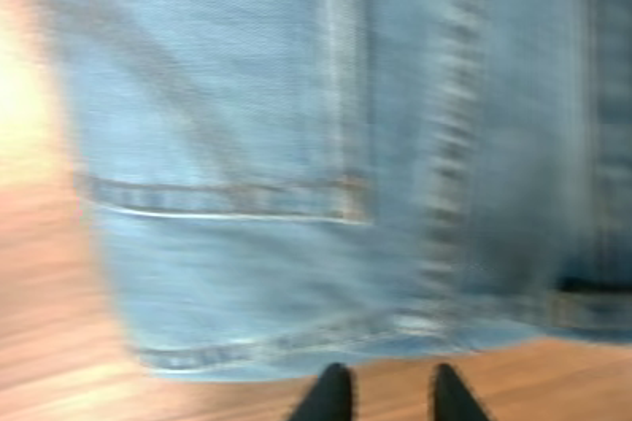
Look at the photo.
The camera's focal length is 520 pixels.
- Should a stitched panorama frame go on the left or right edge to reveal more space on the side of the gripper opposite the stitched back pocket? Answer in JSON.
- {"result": "right"}
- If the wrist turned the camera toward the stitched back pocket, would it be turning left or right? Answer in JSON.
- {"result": "left"}
